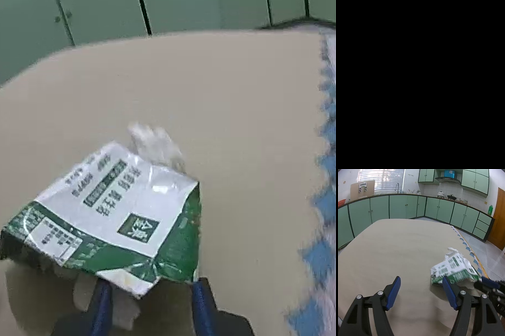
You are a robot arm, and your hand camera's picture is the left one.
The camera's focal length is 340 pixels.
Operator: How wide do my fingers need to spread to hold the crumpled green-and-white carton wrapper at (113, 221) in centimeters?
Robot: 7.1 cm.
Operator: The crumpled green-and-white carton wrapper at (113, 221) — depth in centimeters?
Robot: 14.1 cm.
